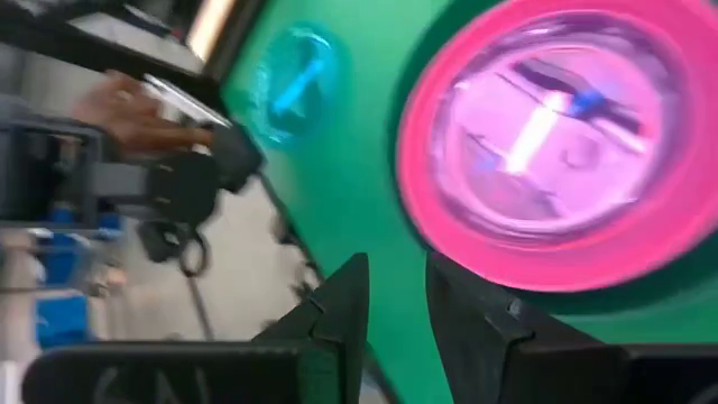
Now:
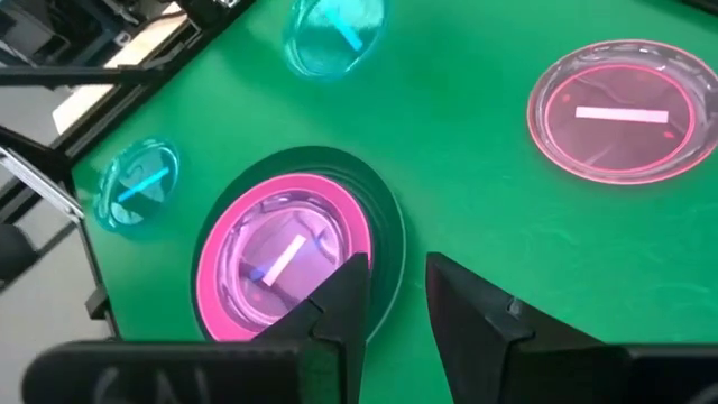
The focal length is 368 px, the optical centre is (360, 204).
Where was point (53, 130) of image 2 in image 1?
[194, 56]
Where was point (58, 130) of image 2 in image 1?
[199, 55]
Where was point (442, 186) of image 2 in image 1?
out of view
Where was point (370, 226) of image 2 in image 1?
out of view
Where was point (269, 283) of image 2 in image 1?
[516, 172]
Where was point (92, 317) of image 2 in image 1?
[280, 241]
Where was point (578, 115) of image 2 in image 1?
out of view
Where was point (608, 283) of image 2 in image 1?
out of view
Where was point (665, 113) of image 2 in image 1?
out of view
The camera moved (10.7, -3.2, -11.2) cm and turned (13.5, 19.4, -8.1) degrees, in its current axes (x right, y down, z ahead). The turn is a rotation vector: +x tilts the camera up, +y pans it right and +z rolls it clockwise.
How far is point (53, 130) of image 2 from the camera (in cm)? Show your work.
Match in image 1: (194, 56)
Lens distortion: small
With the camera's turn undone = (194, 56) rotated by (-13.5, -19.4, 8.1) degrees = (55, 94)
Disparity in y = 94 - 130 = -36 px
Pixels from centre = 94 - 204 = -110 px
Depth = (focal length × move down - pixels from centre × move ahead) / disparity = (368 × (-3.2) - (-110) × (-11.2)) / (-36) = (-1177.6 - 1232) / (-36) = -2409.6 / (-36) = 66.9 cm
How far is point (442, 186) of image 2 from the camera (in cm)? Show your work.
Match in image 1: out of view, so can't triangulate
Depth by eye ≈ 37.8 cm
